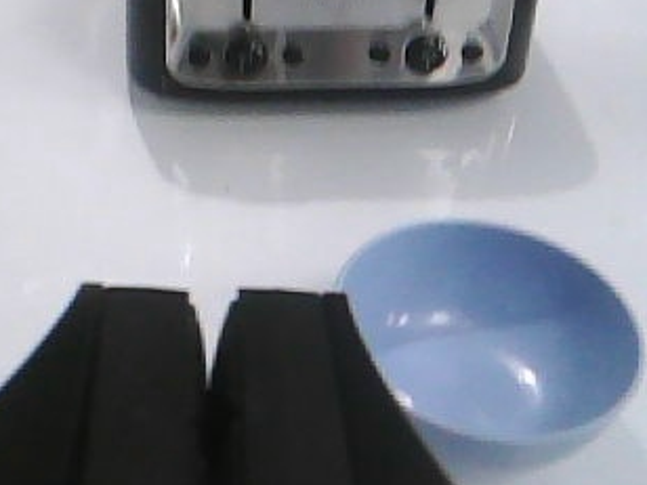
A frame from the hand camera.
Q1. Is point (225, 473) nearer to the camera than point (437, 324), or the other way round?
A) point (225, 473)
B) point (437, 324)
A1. A

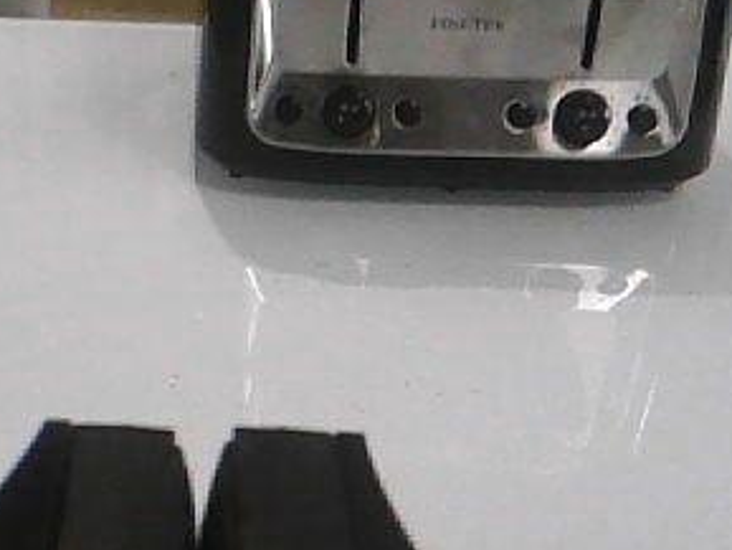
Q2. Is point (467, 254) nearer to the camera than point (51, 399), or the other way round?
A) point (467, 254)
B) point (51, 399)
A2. B

